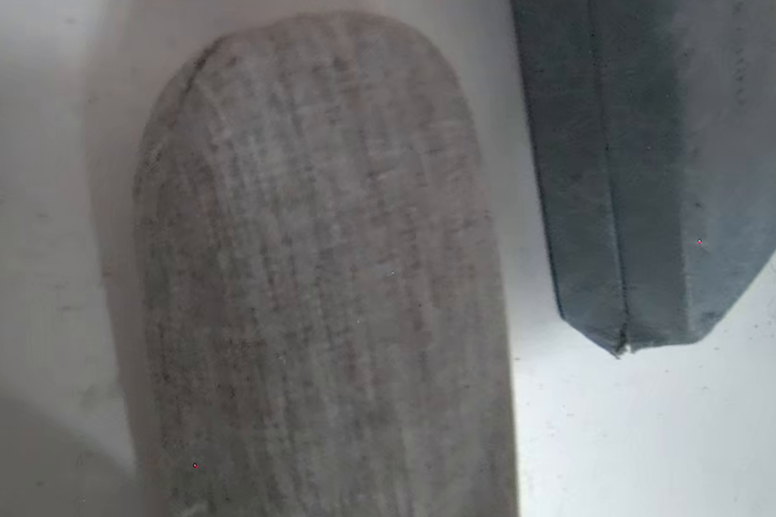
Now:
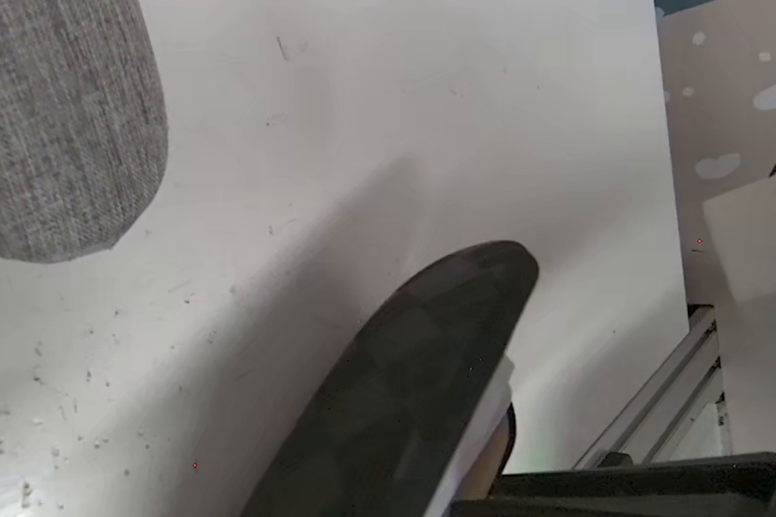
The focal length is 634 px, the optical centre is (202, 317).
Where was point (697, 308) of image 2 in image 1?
out of view
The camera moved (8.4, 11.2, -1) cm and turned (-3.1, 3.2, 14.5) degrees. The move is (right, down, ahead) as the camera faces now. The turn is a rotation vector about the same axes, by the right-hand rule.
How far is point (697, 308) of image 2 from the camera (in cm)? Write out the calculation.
In image 1: out of view, so can't triangulate
Estimated depth ≈ 51.7 cm
